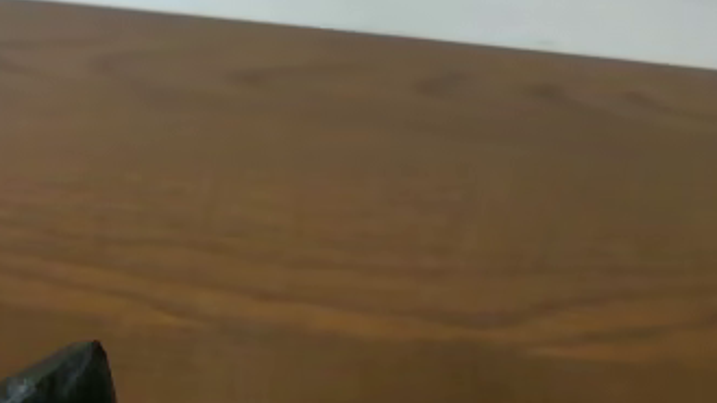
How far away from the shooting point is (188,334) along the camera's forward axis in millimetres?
328

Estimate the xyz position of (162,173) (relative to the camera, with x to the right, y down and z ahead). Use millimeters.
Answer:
(-110, -17, 425)

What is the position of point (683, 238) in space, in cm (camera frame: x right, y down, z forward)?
(18.8, 2.2, 39.1)

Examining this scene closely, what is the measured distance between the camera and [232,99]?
497 millimetres

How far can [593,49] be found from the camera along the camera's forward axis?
0.575 meters

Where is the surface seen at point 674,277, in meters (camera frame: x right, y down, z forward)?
(0.169, 0.041, 0.363)

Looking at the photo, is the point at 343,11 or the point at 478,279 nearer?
the point at 478,279

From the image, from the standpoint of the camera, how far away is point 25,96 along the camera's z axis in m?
0.486

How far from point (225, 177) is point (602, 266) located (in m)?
0.218

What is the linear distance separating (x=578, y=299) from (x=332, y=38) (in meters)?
0.327

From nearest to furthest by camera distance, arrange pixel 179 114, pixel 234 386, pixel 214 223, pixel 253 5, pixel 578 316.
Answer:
pixel 234 386, pixel 578 316, pixel 214 223, pixel 179 114, pixel 253 5

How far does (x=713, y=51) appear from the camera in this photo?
562 millimetres

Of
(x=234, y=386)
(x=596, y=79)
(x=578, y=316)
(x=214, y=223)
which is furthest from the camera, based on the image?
(x=596, y=79)

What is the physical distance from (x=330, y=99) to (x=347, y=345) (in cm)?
22.5

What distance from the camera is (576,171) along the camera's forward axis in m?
0.443

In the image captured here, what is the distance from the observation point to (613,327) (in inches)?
13.21

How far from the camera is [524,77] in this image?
548 mm

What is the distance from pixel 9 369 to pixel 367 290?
15.1 cm

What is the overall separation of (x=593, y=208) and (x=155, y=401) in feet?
0.843

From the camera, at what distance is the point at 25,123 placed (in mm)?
462

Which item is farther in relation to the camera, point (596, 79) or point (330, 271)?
point (596, 79)

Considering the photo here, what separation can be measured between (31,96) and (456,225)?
0.963 ft
